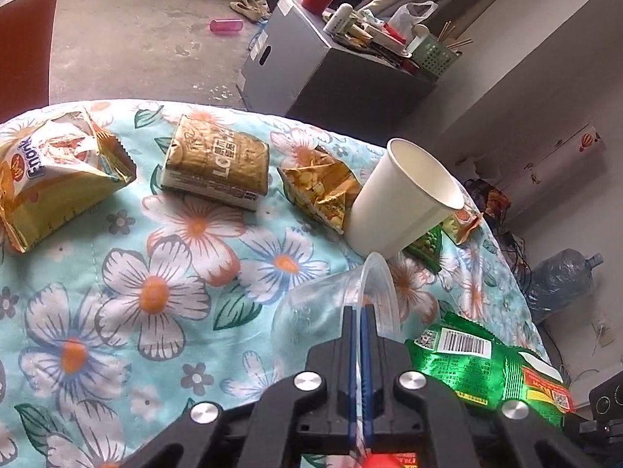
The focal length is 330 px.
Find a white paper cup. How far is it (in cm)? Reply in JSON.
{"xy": [405, 199], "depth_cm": 22.6}
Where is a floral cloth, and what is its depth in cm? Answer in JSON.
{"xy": [86, 306], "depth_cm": 12.7}
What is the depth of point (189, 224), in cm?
18.9
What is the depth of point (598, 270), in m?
1.39
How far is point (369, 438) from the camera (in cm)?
6.6
